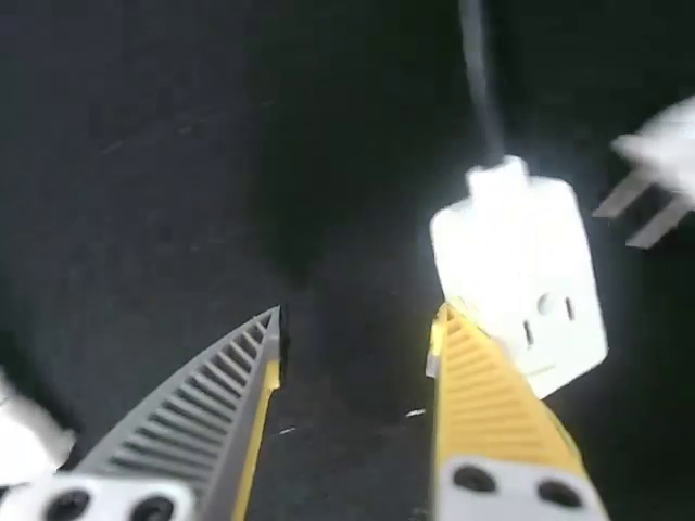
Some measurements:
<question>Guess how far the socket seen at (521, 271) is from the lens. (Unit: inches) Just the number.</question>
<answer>4.3</answer>
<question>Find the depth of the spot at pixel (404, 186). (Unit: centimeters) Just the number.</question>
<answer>12.5</answer>
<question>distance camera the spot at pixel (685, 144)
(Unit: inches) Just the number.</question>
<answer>4.5</answer>
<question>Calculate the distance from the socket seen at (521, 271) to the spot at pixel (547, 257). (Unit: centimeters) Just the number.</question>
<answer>0.7</answer>
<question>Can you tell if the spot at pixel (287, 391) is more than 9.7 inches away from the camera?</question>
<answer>No</answer>
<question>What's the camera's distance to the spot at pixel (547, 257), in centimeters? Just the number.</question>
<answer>11.1</answer>
